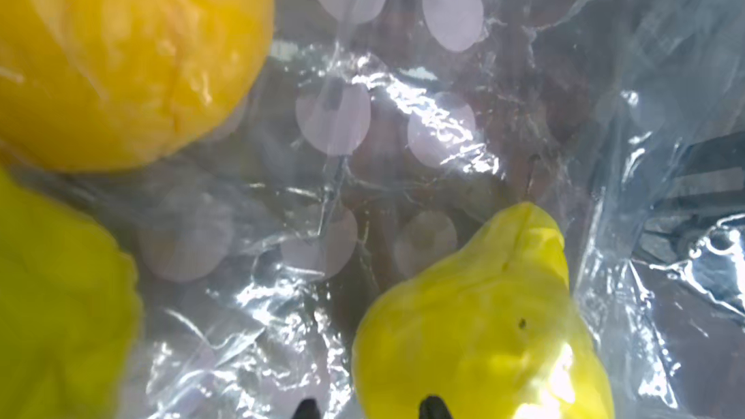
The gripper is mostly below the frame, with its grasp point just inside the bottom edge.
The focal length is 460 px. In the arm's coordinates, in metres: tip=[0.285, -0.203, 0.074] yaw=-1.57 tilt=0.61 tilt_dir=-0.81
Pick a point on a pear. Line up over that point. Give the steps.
Pear: pixel (477, 333)
Spot straight below the gripper: (288, 311)
Error right in the picture ≈ 0.038 m
Error up in the picture ≈ 0.005 m (measured in the arm's xy plane; from this camera angle, the point appears below the landing spot)
Picture right, in the arm's axes = (cos(yaw), sin(yaw)) = (cos(-1.57), sin(-1.57)) = (0.001, -1.000)
Picture up, in the arm's axes = (-sin(yaw), cos(yaw)) = (1.000, 0.001)
Move = error right × picture right + error up × picture up = 0.038 × (0.001, -1.000) + 0.005 × (1.000, 0.001) = (0.005, -0.038) m
Target = tip + move = (0.285, -0.203) + (0.005, -0.038) = (0.290, -0.241) m
Length of the move = √(0.005² + (-0.038)²) = 0.038 m
Lined up already (within 0.02 m)? 0.038 ≥ 0.02, so no
